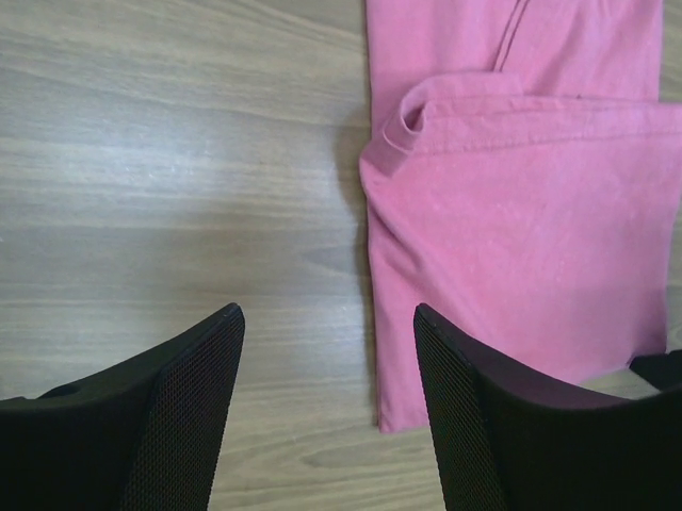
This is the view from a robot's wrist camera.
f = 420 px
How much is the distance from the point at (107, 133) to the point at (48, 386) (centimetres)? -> About 14 centimetres.
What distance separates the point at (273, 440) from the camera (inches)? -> It's about 10 inches away.
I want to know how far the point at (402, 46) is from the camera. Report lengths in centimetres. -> I'd estimate 25 centimetres.
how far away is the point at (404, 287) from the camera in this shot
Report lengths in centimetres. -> Around 26 centimetres.
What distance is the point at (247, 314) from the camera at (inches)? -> Close to 10 inches.
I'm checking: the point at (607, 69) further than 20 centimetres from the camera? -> yep
